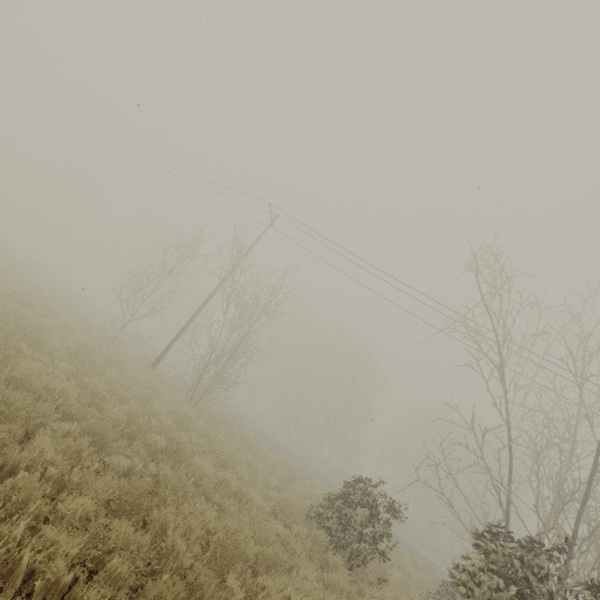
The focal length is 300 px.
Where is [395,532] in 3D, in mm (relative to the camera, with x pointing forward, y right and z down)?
(19391, 6150, 15058)

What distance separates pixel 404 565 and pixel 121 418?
498 inches

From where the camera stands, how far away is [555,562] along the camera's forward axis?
594cm

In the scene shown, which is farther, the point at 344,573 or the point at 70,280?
the point at 70,280

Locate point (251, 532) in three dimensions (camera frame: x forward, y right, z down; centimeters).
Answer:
(596, -96, 461)

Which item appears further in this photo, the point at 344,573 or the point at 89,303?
the point at 89,303

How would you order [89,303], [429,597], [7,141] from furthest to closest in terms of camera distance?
[7,141] → [89,303] → [429,597]

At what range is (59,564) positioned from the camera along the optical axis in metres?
3.12

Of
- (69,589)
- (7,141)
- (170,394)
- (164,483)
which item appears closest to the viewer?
(69,589)

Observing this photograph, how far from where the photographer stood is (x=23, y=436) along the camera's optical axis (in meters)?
5.18

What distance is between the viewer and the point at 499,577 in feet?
18.3

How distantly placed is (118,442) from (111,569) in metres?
3.06

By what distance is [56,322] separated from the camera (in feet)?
38.1

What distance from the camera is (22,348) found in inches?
277

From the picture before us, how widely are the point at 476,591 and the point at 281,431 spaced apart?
95.9 feet

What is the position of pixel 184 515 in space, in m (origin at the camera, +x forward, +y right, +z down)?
(5.02, -1.94, 3.60)

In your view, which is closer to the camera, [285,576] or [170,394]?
[285,576]

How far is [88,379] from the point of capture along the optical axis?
781cm

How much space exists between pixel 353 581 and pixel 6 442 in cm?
885

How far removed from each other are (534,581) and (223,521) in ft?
19.5
